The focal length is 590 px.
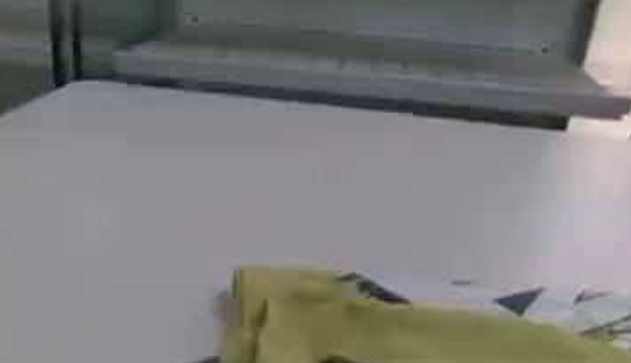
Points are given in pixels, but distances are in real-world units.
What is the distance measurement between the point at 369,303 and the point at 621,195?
269 mm

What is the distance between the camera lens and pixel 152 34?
1237 millimetres

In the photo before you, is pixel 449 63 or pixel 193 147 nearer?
pixel 193 147

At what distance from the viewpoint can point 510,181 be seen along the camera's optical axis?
445mm

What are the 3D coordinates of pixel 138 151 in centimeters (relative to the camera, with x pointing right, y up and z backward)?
(-13.4, 2.3, -43.6)

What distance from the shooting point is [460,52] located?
126.3 cm

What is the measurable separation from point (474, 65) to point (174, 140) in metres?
0.831

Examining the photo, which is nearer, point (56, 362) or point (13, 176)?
point (56, 362)

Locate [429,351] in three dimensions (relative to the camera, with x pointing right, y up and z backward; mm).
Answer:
(45, -68, -237)

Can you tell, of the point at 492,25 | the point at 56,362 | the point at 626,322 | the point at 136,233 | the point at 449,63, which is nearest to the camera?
the point at 56,362

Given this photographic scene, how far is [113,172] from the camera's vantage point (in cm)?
39.2

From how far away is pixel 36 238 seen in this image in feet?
0.990

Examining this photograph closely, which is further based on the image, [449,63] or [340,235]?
[449,63]

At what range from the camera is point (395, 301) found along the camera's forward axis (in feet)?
0.857

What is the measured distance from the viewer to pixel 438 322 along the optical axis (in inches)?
9.66

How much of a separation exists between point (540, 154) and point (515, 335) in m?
0.295

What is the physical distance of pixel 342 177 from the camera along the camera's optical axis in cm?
42.4

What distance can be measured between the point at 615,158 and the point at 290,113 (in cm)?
27.4

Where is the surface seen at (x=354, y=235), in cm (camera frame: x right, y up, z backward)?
(2.1, -3.1, -34.5)

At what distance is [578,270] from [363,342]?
0.513 ft

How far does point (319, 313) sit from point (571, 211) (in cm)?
22.9

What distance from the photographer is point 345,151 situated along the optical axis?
0.476 meters

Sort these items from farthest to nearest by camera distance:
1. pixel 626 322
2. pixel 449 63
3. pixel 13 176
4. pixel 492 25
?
pixel 492 25 → pixel 449 63 → pixel 13 176 → pixel 626 322
